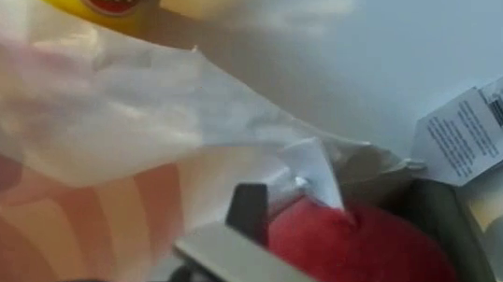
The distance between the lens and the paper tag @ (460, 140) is 26.9 centimeters.
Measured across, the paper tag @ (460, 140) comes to 3.2 centimeters.
